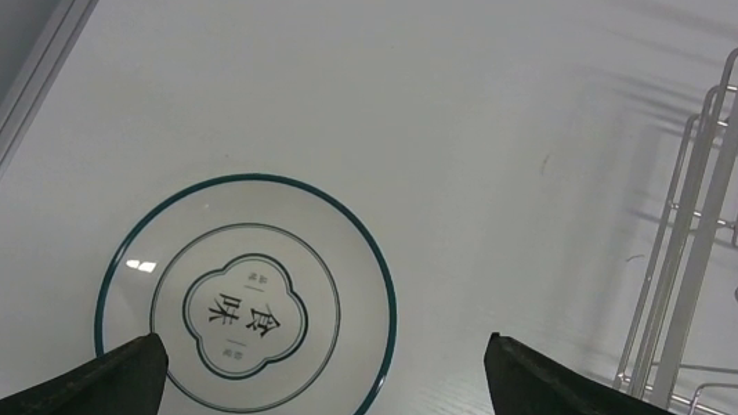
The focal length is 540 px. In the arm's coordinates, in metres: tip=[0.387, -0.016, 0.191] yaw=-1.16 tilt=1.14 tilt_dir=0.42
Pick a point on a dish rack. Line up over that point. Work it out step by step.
Dish rack: at (715, 270)
Where the gripper would land: (335, 393)
Gap right in the picture ≈ 0.241 m
Gap up in the picture ≈ 0.074 m
Picture right, in the arm's axes = (cos(yaw), sin(yaw)) = (cos(-1.16), sin(-1.16)) = (0.399, -0.917)
Picture up, in the arm's axes = (-sin(yaw), cos(yaw)) = (0.917, 0.399)
Move = gap right * picture right + gap up * picture up = 0.241 * (0.399, -0.917) + 0.074 * (0.917, 0.399) = (0.164, -0.191) m
New position = tip + move = (0.387, -0.016) + (0.164, -0.191) = (0.551, -0.207) m
Distance to move = sqrt(0.164^2 + (-0.191)^2) = 0.252 m
Already lined up (within 0.02 m)? 0.252 >= 0.02, so no
